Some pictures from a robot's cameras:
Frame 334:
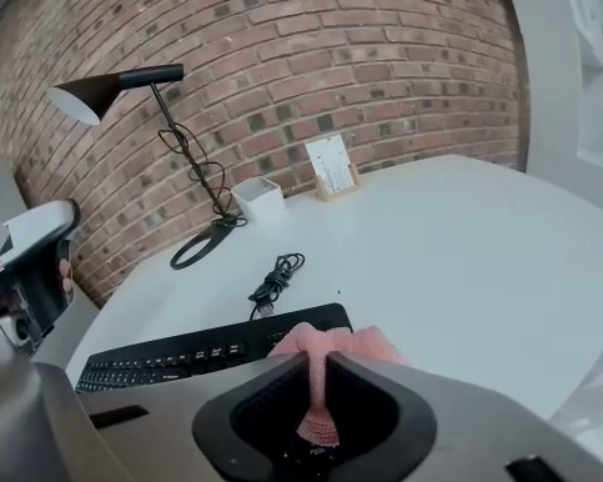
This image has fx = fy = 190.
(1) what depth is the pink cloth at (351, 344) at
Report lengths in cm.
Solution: 9.7 cm.
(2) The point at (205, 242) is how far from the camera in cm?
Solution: 48.7 cm.
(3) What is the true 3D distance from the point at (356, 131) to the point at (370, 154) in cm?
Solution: 8.2 cm.
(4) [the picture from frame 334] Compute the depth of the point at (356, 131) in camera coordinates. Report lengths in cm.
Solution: 51.1 cm.
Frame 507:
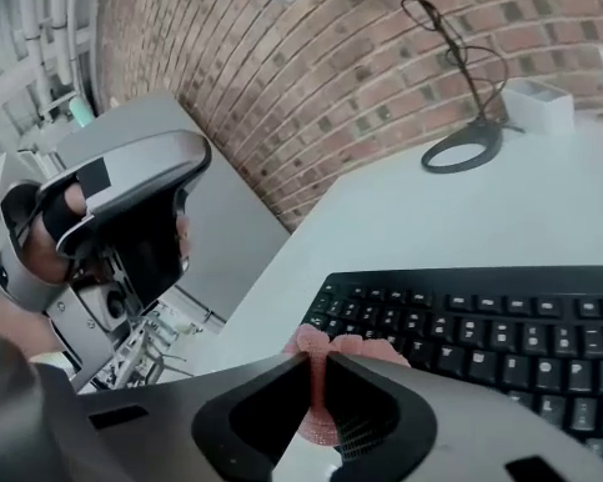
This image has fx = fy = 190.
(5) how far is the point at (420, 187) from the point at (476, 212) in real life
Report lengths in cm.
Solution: 12.1 cm.
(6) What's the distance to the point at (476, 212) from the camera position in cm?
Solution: 16.2 cm.
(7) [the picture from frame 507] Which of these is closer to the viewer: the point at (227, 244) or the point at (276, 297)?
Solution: The point at (276, 297).
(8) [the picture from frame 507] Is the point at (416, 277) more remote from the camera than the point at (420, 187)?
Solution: No.
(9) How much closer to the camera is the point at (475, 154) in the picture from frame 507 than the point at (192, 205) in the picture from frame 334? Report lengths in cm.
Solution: 32.2 cm.
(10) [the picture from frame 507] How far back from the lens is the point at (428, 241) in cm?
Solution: 18.1 cm.
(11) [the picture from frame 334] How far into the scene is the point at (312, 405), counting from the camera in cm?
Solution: 8.7 cm.
